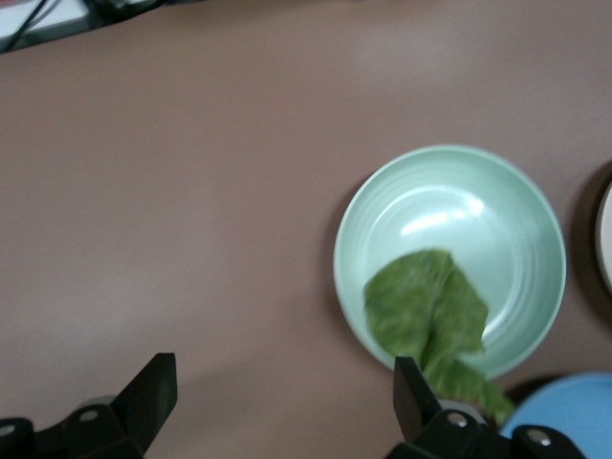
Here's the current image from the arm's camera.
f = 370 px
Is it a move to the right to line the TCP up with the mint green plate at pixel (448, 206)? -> Yes
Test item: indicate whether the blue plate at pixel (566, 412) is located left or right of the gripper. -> Right
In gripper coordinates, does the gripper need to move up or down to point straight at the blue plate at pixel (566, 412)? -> Down
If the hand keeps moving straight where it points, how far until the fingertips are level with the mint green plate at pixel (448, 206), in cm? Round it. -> 18 centimeters
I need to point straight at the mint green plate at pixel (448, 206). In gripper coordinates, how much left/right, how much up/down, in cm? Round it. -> Right 14 centimeters, then up 7 centimeters
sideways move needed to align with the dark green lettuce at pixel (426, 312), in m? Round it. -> Right 0.11 meters
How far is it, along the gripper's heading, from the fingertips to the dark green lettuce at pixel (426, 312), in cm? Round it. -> 16 centimeters
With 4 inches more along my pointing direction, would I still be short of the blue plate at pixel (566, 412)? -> Yes
